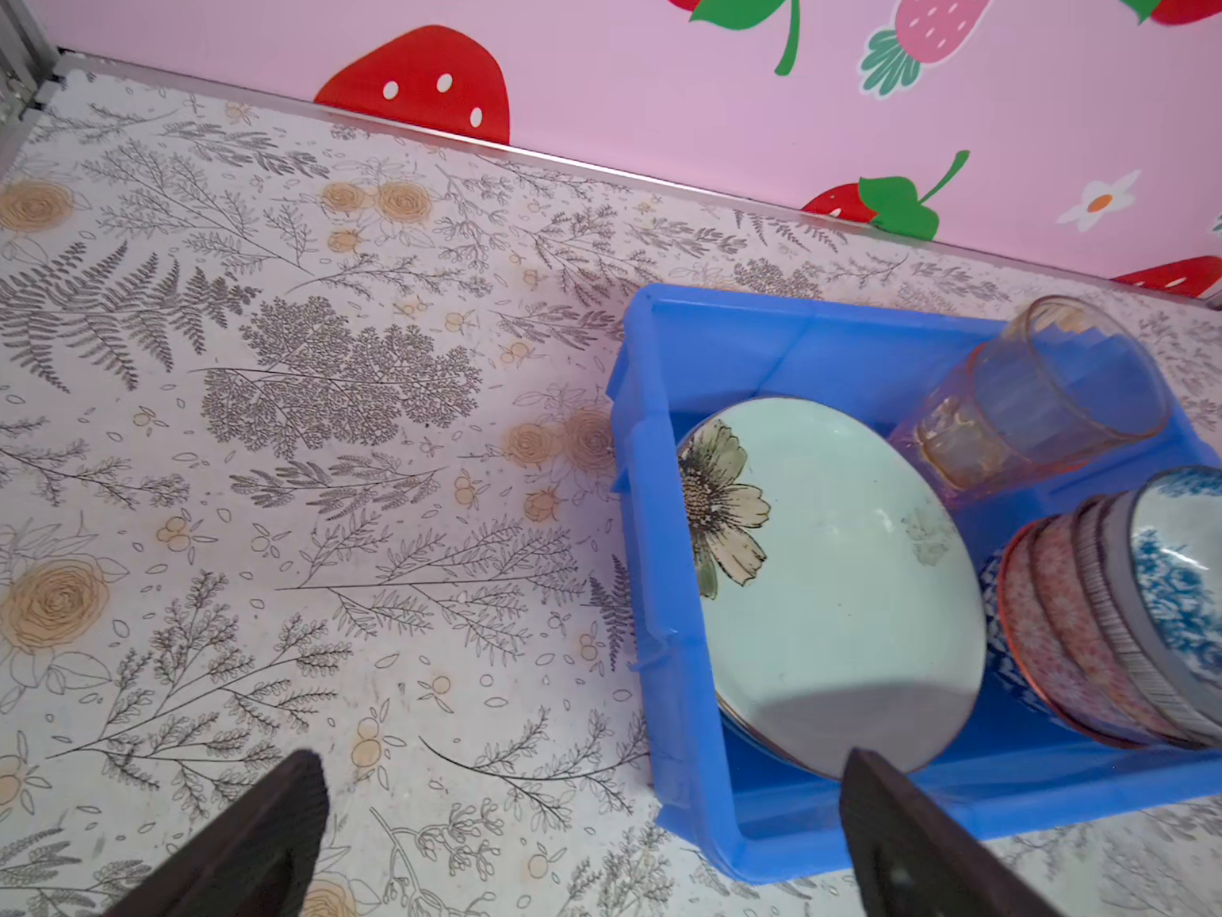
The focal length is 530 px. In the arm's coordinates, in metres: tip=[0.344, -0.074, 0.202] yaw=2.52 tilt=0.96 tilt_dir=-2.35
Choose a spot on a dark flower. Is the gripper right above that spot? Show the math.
Dark flower: pixel (837, 585)
Going straight down, the gripper lands at: (496, 775)
Gap right in the image ≈ 0.186 m
Gap up in the image ≈ 0.089 m
Image right, in the arm's axes = (cos(yaw), sin(yaw)) = (cos(2.52), sin(2.52)) = (-0.813, 0.582)
Image up, in the arm's axes = (-sin(yaw), cos(yaw)) = (-0.582, -0.813)
Move = gap right * image right + gap up * image up = 0.186 * (-0.813, 0.582) + 0.089 * (-0.582, -0.813) = (-0.203, 0.036) m
Goal = tip + move = (0.344, -0.074) + (-0.203, 0.036) = (0.141, -0.038) m
Distance to move = sqrt((-0.203)^2 + 0.036^2) = 0.206 m
Lined up (within 0.02 m)? 0.206 >= 0.02, so no
